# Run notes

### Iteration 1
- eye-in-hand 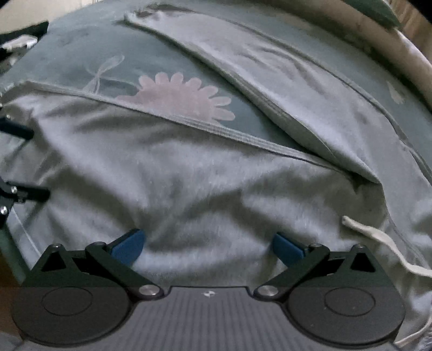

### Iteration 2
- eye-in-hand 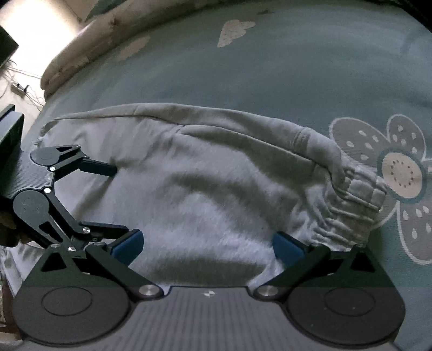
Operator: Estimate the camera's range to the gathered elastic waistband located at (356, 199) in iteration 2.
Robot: Approximately 116 mm.
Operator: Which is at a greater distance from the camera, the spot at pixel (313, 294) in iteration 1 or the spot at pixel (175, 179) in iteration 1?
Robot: The spot at pixel (175, 179) in iteration 1.
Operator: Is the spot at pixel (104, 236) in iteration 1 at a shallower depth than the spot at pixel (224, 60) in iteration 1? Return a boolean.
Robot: True
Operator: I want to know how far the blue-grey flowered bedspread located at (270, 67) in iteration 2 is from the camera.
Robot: Approximately 202 mm.
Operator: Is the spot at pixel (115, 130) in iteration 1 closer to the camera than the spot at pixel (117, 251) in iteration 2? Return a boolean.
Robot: False
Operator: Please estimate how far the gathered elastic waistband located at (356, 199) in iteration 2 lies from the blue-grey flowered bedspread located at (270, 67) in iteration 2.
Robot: Approximately 177 mm.
